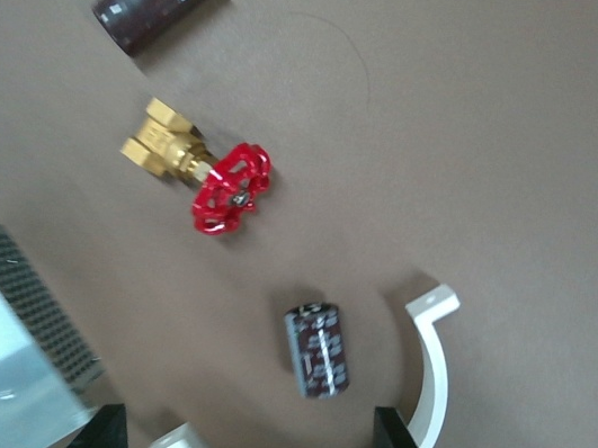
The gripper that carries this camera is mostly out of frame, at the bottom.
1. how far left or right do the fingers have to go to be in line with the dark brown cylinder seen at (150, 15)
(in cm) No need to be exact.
left: 5 centimeters
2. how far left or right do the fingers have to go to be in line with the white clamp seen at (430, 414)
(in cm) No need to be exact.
right: 10 centimeters
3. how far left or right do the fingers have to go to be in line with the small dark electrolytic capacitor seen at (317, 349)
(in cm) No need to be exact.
right: 3 centimeters
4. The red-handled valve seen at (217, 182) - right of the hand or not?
no
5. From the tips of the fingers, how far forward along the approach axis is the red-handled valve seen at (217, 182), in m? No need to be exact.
0.04 meters
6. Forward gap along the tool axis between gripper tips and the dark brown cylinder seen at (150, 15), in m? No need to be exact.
0.07 meters
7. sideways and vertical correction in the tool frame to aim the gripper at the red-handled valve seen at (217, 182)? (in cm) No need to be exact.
left: 2 centimeters, up: 10 centimeters
